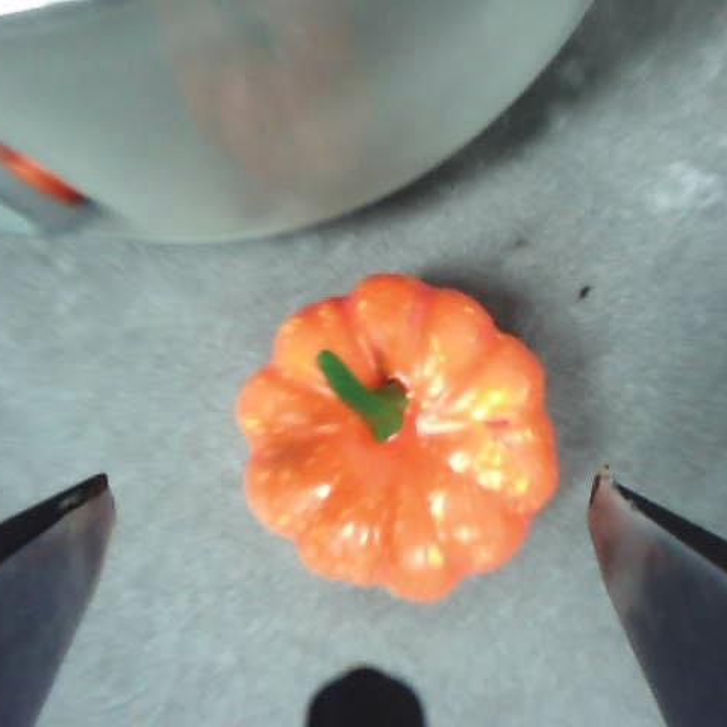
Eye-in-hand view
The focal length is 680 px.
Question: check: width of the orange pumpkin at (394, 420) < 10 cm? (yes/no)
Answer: Yes

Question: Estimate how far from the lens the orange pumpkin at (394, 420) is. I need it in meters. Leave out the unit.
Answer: 0.160

